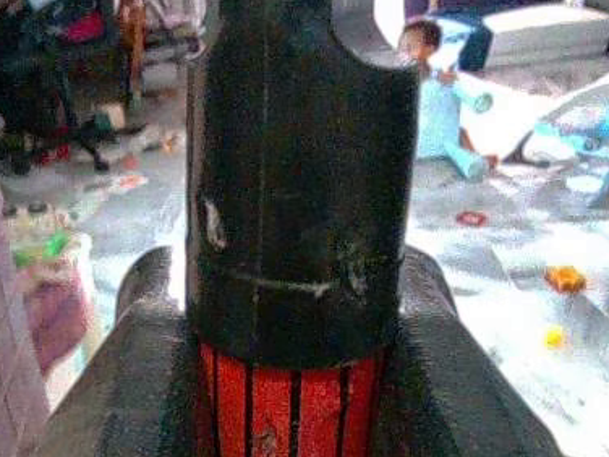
the depth at the point at (276,358)? Use inches. Round it. Answer in a sentence. The depth of the point at (276,358) is 3 inches.
Straight-line distance, the point at (276,358) to the point at (54,307)? Use inches. Round it. Answer in a sentence. Measured point to point, the point at (276,358) and the point at (54,307) are 31 inches apart.
Which is nearer in depth, the point at (89,383) or the point at (54,307)? Answer in a sentence. Depth-wise, of the point at (89,383) and the point at (54,307), the nearer is the point at (89,383).
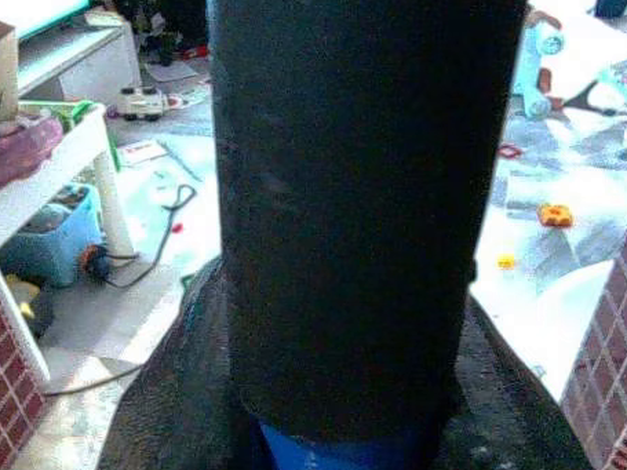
the depth at the point at (565,298)? Use inches. Round it. Answer in a sentence. The depth of the point at (565,298) is 40 inches.
Straight-line distance, the point at (565,298) to the point at (138,382)? Use inches. Round it. Answer in a sentence. Measured point to point, the point at (565,298) and the point at (138,382) are 42 inches apart.
Which is nearer in depth, the point at (443,452) or the point at (80,386)? Answer in a sentence. Depth-wise, of the point at (443,452) and the point at (80,386), the nearer is the point at (443,452).
